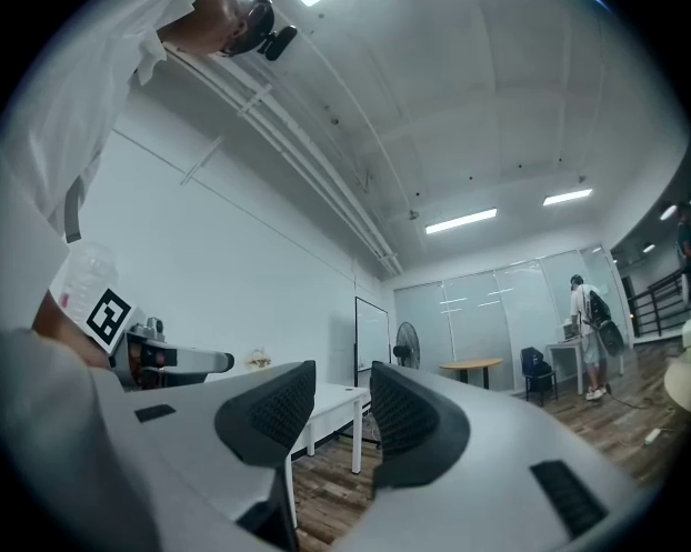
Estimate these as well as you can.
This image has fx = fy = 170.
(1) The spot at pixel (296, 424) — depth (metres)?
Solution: 0.07 m
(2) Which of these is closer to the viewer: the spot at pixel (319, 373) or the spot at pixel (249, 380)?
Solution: the spot at pixel (249, 380)
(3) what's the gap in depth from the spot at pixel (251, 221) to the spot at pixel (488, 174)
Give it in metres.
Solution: 1.10 m
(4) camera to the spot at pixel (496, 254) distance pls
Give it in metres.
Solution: 3.08 m
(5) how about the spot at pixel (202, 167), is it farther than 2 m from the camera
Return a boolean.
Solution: false
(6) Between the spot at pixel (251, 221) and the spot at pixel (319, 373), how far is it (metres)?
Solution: 1.70 m
